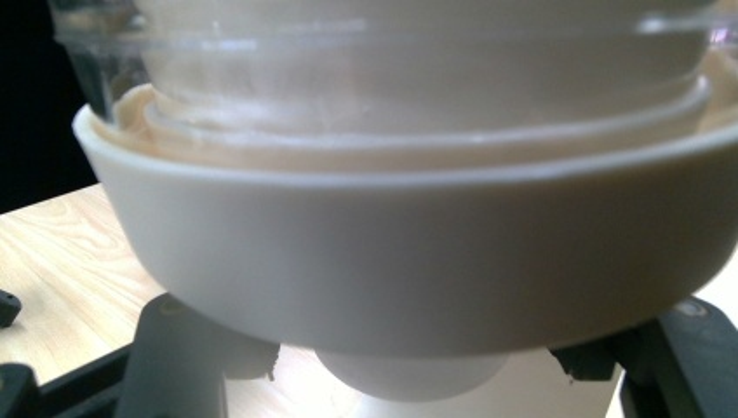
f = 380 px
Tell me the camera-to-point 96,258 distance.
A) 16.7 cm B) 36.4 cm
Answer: B)
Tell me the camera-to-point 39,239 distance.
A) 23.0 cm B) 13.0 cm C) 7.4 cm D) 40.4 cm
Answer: D)
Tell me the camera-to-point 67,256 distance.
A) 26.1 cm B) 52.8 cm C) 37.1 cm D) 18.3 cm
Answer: C)
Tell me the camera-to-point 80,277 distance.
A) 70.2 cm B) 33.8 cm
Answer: B)
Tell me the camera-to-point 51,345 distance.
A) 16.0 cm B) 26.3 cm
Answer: B)
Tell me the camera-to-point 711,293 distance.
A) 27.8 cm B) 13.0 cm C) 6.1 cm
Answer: A)
